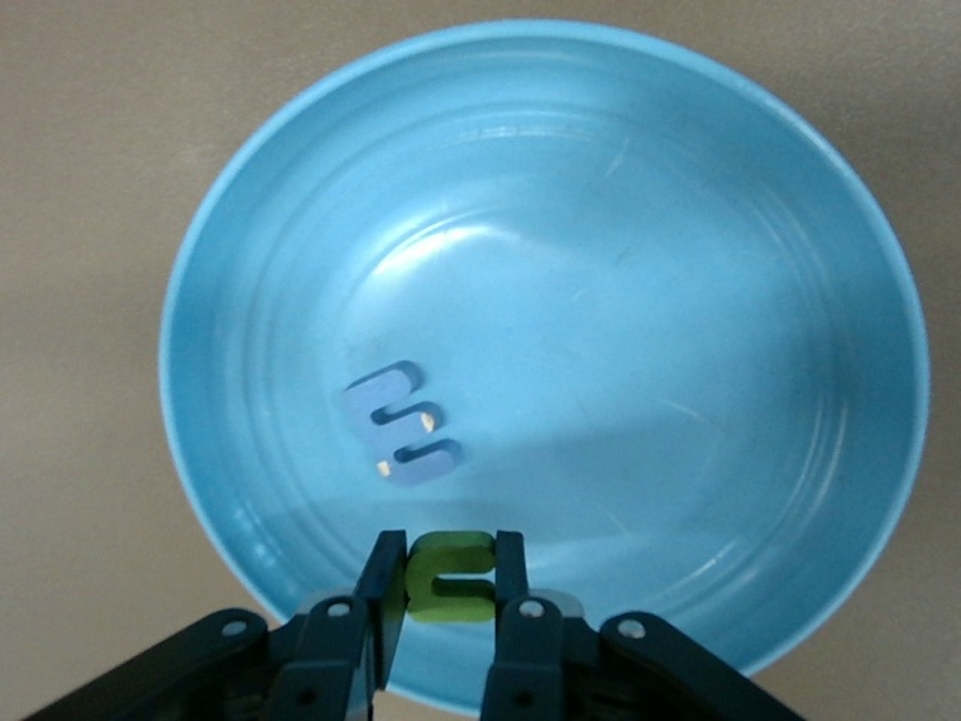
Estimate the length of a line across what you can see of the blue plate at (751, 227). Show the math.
Actual span: about 18.7 cm
Edge pixels: (168, 291), (929, 379)
Span in the image = sqrt((929 - 168)^2 + (379 - 291)^2) = 766 px
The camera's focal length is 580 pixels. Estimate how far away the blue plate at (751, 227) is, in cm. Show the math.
Distance = focal length * actual span / span in the image = 580 * 18.7 / 766 = 14.2 cm
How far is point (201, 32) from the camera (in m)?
0.155
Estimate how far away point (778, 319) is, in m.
0.154
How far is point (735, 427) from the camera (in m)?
0.166
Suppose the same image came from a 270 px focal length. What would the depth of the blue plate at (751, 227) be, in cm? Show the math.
Distance = focal length * actual span / span in the image = 270 * 18.7 / 766 = 6.6 cm
